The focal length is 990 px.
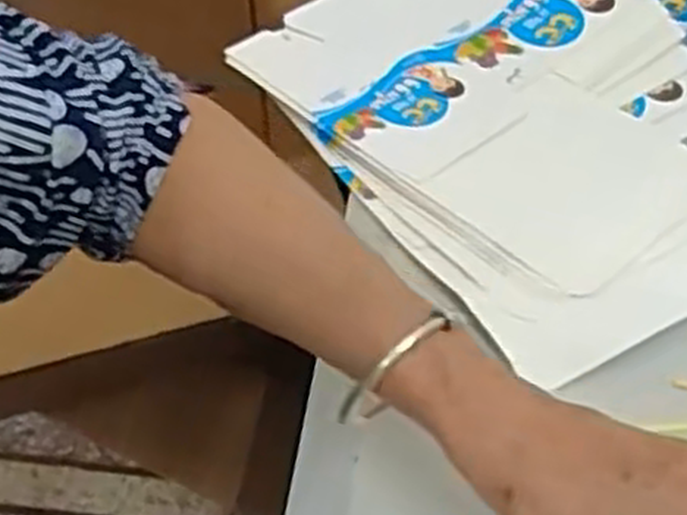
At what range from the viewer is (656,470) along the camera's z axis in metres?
0.300

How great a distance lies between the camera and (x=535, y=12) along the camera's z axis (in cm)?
64.2

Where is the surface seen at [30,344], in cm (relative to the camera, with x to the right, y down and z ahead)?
(-19.3, 5.4, 62.6)

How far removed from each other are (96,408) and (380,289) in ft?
2.043

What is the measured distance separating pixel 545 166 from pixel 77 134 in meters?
0.291

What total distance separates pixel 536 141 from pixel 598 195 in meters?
0.054

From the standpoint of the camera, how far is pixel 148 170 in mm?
374

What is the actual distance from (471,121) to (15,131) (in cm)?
31.7

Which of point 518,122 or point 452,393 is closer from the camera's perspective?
point 452,393

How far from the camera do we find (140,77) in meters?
0.378

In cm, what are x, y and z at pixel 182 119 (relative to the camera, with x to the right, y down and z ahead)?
(-5.9, -5.1, 37.4)

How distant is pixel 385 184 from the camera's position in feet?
1.770

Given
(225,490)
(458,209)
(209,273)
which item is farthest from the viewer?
(225,490)

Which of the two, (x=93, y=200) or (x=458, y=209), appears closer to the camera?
(x=93, y=200)

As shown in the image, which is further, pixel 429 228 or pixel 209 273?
pixel 429 228

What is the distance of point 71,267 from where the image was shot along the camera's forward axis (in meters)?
0.613

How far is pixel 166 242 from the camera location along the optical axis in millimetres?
381

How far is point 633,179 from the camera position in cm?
54.4

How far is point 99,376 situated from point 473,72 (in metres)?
0.487

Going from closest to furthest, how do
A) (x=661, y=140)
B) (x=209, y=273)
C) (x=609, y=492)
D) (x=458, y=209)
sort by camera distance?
(x=609, y=492)
(x=209, y=273)
(x=458, y=209)
(x=661, y=140)

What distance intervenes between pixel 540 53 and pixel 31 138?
1.250 feet

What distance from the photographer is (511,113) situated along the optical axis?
584 millimetres

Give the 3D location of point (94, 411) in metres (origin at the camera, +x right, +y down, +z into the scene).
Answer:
(-0.223, 0.139, 0.908)
